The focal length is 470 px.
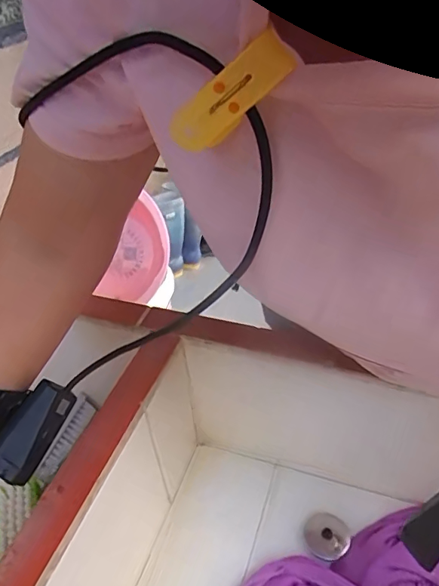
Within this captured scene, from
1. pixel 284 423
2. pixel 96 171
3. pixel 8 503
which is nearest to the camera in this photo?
pixel 96 171

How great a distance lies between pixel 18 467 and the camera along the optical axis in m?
0.32

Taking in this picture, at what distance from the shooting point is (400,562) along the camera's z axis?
17.24 inches

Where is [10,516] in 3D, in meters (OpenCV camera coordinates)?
(-0.212, 0.228, 0.479)

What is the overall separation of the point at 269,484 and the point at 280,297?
1.141 feet

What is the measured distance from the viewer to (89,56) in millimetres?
224

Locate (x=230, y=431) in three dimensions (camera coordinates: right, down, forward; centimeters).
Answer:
(1.4, 17.2, 58.4)

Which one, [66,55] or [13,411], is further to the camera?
[13,411]

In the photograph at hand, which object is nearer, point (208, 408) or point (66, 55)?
point (66, 55)

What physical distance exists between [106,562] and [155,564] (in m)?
0.05

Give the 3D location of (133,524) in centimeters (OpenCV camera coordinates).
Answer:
(-9.2, 24.5, 49.8)

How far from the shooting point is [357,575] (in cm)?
43.6

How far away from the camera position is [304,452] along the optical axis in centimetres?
55.7

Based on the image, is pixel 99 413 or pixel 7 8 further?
pixel 7 8

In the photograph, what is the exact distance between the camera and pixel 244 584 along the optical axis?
45.4 cm

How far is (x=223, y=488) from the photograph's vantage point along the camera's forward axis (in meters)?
0.54

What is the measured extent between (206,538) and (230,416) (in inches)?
5.70

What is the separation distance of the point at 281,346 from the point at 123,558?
0.27 meters

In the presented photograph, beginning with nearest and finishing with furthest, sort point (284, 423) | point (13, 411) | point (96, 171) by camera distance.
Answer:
point (96, 171) < point (13, 411) < point (284, 423)

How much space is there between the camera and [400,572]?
1.413ft

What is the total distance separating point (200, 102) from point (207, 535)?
45.1cm

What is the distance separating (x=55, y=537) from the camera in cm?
32.9

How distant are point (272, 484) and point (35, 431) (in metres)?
0.30
